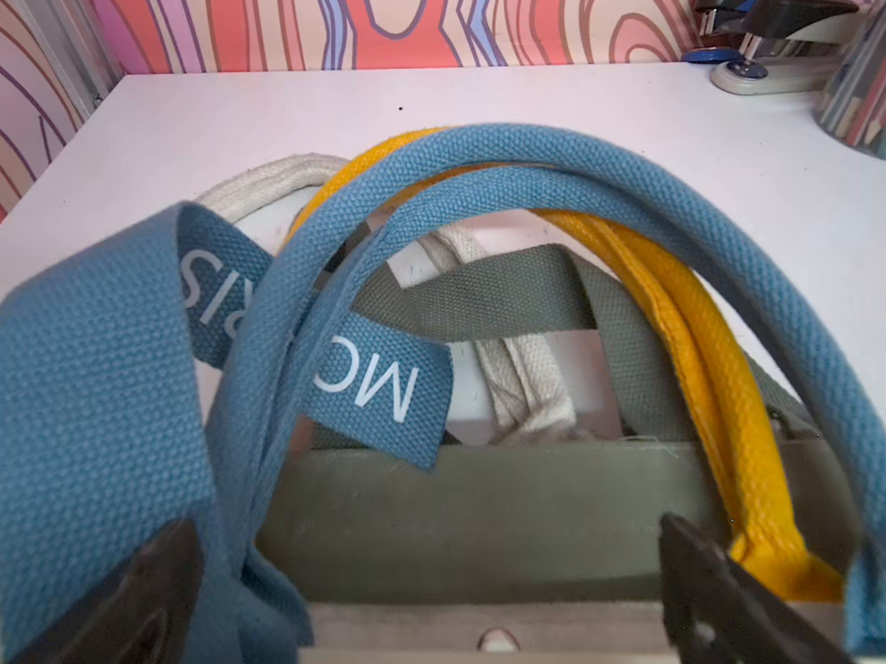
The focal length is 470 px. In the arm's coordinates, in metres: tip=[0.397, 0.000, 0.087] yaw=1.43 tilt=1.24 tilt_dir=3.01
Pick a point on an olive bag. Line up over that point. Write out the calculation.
Olive bag: at (474, 523)
Going straight down, the gripper lands at: (425, 603)
Offset right in the image ≈ 0.014 m
Offset up in the image ≈ 0.019 m
Image right, in the arm's axes = (cos(yaw), sin(yaw)) = (cos(1.43), sin(1.43)) = (0.140, 0.990)
Image up, in the arm's axes = (-sin(yaw), cos(yaw)) = (-0.990, 0.140)
Move = offset right * image right + offset up * image up = 0.014 * (0.140, 0.990) + 0.019 * (-0.990, 0.140) = (-0.017, 0.017) m
Target = tip + move = (0.397, 0.000) + (-0.017, 0.017) = (0.380, 0.017) m
Distance to move = sqrt((-0.017)^2 + 0.017^2) = 0.024 m
Lined up before the move (within 0.02 m)? 0.024 >= 0.02, so no
